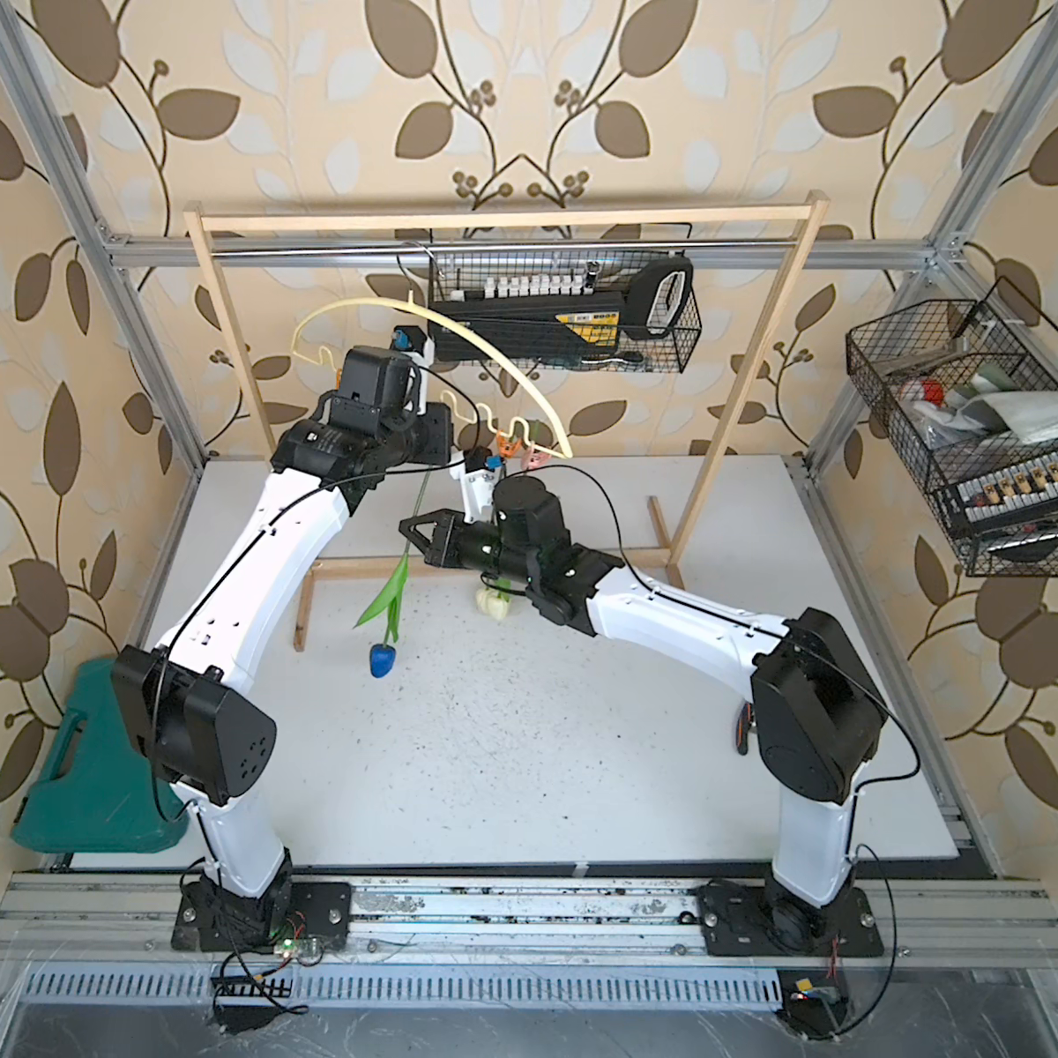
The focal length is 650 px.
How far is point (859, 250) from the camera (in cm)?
92.7
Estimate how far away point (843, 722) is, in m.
0.51
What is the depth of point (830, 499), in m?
1.24
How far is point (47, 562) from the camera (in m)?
0.85
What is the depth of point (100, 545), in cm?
97.4
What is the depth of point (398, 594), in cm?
81.6
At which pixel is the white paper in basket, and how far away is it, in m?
(1034, 414), 0.645 m
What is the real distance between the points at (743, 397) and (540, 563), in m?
0.34
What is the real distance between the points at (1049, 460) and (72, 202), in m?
1.21
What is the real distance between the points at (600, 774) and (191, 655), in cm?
60.1
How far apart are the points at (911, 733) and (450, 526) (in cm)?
73.3
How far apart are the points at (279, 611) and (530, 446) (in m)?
0.34
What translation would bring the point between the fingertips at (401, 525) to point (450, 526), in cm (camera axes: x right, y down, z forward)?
6.4, 0.1, -9.3
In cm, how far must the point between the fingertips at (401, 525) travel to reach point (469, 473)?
12.0
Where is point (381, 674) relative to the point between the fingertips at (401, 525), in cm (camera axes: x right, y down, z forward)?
-2.6, 18.9, 0.2
